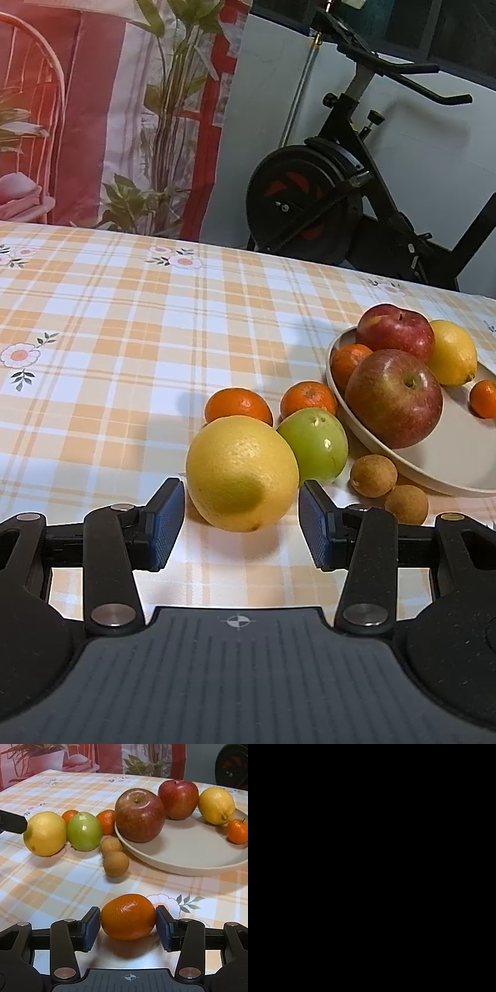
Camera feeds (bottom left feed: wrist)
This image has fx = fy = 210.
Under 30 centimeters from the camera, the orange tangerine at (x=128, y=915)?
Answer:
yep
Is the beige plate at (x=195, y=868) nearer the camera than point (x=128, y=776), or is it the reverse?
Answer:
the beige plate at (x=195, y=868)
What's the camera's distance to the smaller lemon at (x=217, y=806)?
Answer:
~26 centimeters
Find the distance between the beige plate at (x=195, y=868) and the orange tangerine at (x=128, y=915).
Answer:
~9 centimeters
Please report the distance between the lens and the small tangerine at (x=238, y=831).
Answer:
~24 centimeters
